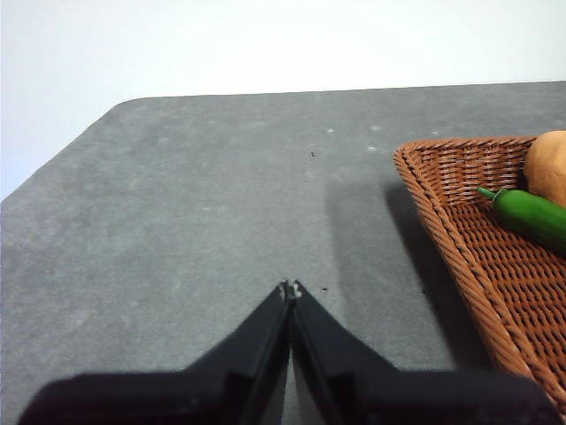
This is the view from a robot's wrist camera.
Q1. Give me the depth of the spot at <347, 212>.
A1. Approx. 0.395 meters

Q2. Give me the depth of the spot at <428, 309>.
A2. Approx. 0.284 meters

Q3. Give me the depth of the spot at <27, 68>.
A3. Approx. 0.690 meters

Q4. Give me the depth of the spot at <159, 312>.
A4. Approx. 0.290 meters

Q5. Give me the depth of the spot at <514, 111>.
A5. Approx. 0.611 meters

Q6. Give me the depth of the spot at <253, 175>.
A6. Approx. 0.466 meters

